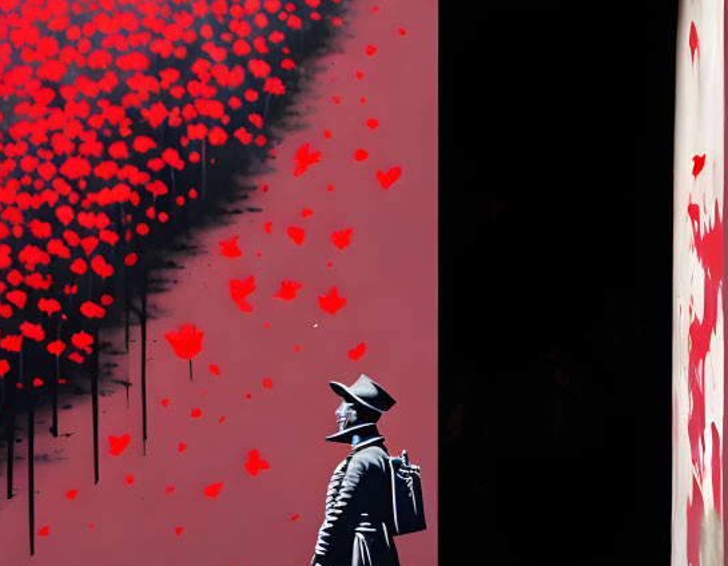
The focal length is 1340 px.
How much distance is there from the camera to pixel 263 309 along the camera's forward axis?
631 centimetres

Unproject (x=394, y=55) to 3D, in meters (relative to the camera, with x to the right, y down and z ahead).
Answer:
(0.14, -1.07, 6.33)

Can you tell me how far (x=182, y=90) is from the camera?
20.5 feet

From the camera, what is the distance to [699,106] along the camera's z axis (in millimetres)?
6775

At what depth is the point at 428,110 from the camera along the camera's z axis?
6353 millimetres

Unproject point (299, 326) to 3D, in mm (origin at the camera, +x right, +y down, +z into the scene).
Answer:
(-304, 203, 6337)

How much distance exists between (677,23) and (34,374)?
3826mm

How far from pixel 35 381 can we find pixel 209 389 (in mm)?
816

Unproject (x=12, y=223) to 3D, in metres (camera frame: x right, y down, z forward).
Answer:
(-1.65, -0.28, 6.18)

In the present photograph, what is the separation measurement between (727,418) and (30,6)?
3783 mm

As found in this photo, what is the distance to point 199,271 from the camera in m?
6.27

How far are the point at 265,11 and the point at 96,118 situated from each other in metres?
0.94

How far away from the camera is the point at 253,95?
6.28 metres

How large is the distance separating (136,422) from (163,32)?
1.84 meters

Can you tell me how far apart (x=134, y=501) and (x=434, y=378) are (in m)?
1.53

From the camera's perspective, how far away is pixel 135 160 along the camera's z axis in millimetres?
6235

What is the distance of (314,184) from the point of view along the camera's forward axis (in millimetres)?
6313

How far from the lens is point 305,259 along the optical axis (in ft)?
20.7
